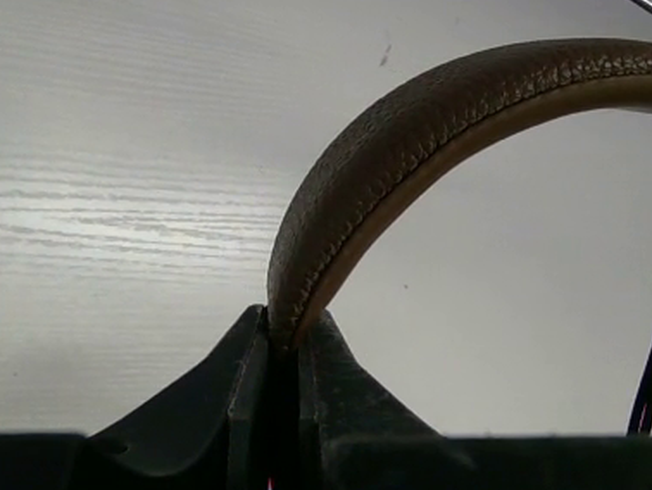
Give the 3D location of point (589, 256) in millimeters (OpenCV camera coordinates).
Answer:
(201, 9, 518)

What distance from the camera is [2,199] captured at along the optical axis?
0.960ft

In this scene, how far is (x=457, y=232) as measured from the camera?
44.4 cm

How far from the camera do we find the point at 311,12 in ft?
1.331

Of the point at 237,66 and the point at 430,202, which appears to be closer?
the point at 237,66

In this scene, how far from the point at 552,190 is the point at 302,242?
426 mm

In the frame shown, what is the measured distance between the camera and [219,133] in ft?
1.175

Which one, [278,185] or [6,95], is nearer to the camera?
[6,95]

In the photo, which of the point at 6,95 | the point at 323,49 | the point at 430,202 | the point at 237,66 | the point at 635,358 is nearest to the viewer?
the point at 6,95

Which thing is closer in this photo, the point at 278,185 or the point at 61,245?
the point at 61,245

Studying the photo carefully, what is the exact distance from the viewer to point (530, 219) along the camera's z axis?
48.7 cm

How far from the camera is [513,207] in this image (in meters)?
0.478

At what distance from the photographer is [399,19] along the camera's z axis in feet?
1.463

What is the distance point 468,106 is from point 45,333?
241 mm

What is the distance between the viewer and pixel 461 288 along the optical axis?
0.438m

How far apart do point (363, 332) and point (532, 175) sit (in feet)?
0.641

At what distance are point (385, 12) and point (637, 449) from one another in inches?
17.20

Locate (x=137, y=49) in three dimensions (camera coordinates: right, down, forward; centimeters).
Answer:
(-9.6, -9.9, 33.9)

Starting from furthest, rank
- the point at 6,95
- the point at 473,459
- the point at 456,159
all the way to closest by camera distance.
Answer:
the point at 6,95 → the point at 456,159 → the point at 473,459

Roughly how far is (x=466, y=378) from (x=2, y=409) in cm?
27.0

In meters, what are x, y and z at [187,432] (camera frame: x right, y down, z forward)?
(-0.017, 0.022, 0.080)

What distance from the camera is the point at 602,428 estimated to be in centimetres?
49.5

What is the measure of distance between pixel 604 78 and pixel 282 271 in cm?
6.5
